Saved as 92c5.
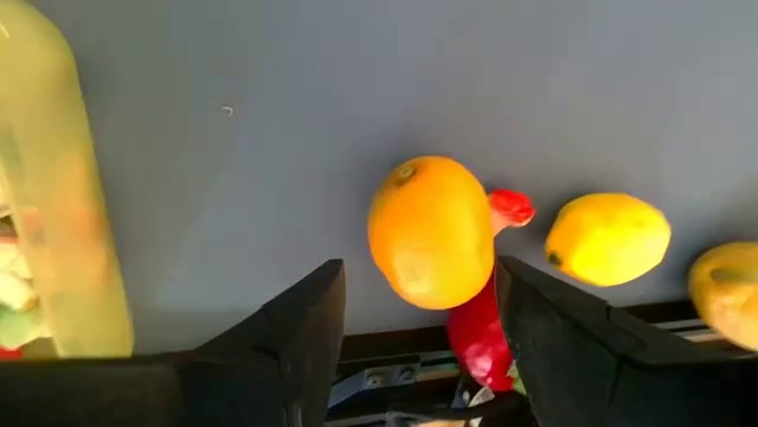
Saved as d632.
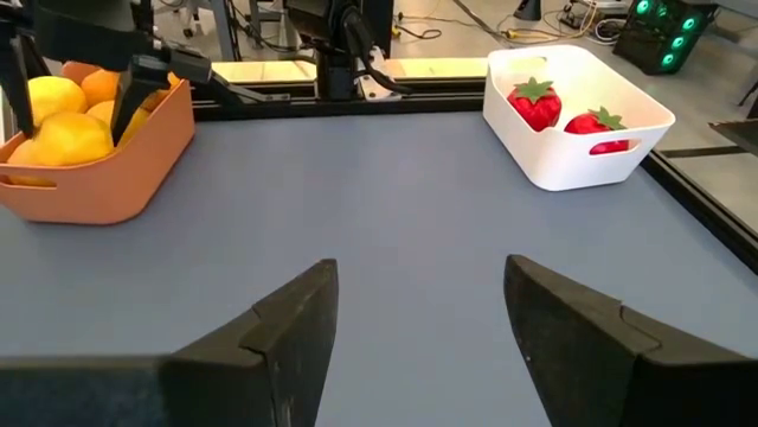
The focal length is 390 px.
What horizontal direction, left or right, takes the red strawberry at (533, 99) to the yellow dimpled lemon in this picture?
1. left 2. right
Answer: 1
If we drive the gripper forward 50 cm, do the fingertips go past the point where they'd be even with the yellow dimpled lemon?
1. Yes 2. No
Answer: 1
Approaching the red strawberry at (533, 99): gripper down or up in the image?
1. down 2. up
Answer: 2
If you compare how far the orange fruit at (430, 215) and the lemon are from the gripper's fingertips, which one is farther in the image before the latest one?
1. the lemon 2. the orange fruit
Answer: 1
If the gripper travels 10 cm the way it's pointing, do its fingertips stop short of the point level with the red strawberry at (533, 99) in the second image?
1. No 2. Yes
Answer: 2
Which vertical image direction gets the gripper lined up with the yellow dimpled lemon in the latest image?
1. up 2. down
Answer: 1
